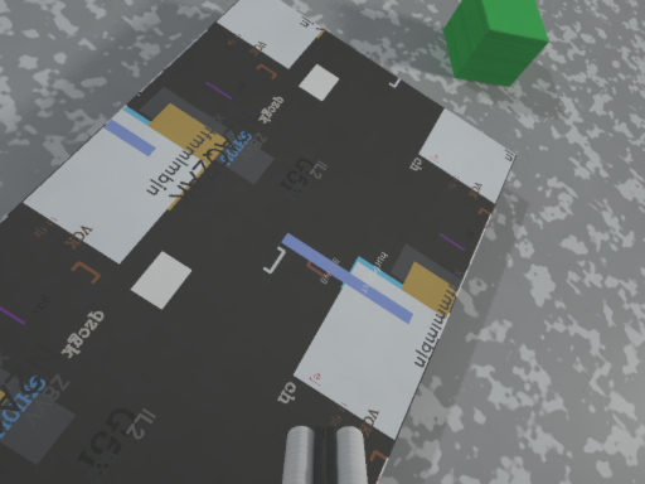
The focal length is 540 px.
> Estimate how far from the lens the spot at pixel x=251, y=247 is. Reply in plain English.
It's about 179 millimetres away.
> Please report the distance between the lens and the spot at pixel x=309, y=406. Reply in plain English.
Roughly 162 millimetres from the viewpoint.
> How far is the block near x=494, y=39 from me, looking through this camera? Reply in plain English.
The depth is 253 millimetres.
